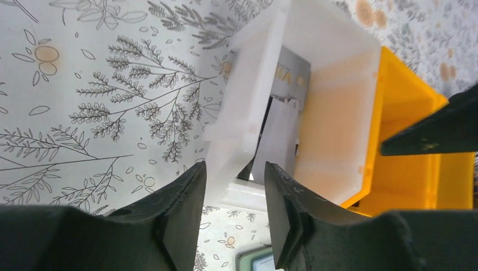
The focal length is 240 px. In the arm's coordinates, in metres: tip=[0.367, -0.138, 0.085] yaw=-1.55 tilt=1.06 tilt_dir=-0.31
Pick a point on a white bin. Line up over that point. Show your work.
White bin: at (306, 25)
Going straight down, the gripper lands at: (230, 168)
Offset right in the picture ≈ 0.079 m
Offset up in the picture ≈ 0.124 m
Picture right, in the arm's axes = (cos(yaw), sin(yaw)) = (cos(-1.55), sin(-1.55)) = (0.021, -1.000)
Picture up, in the arm's axes = (-sin(yaw), cos(yaw)) = (1.000, 0.021)
Move = offset right * picture right + offset up * picture up = 0.079 * (0.021, -1.000) + 0.124 * (1.000, 0.021) = (0.126, -0.076) m
New position = tip + move = (0.367, -0.138) + (0.126, -0.076) = (0.493, -0.214) m
Distance to move = sqrt(0.126^2 + (-0.076)^2) = 0.147 m
Lined up to begin with (within 0.02 m)? 0.147 >= 0.02, so no
